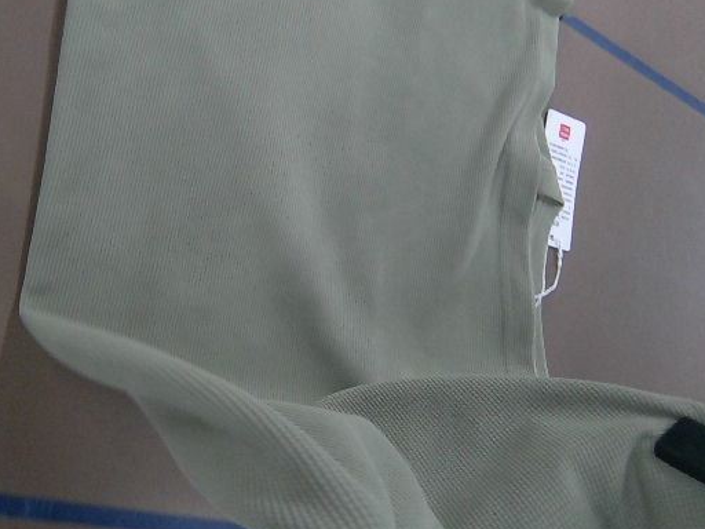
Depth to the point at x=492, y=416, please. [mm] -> Around 353 millimeters.
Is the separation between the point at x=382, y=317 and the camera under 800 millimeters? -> Yes.
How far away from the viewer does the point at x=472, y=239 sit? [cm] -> Depth: 44.8 centimeters.
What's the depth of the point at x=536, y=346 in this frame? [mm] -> About 475 millimeters.
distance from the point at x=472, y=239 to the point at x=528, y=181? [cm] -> Looks like 6.5 centimeters.
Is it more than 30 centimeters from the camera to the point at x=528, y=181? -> Yes.
